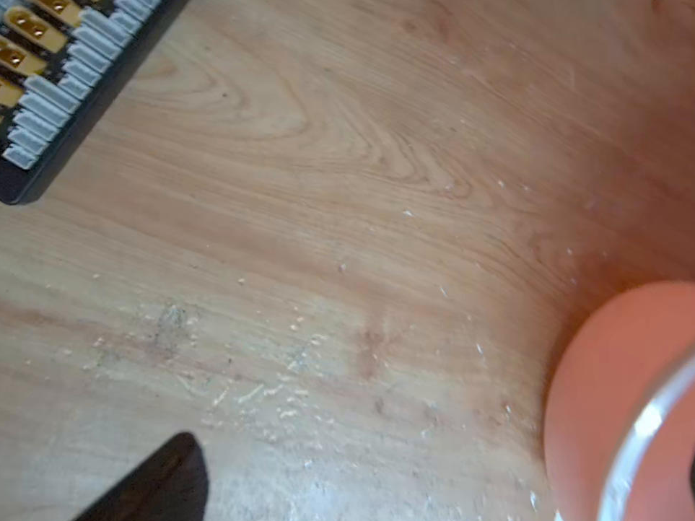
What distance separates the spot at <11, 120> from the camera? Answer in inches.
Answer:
About 9.3 inches
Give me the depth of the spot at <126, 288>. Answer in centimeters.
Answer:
About 26.8 centimeters
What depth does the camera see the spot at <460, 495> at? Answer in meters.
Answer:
About 0.307 meters
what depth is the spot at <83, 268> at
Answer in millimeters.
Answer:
About 265 millimeters
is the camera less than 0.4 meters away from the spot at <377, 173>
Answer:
Yes
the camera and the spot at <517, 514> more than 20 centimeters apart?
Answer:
Yes
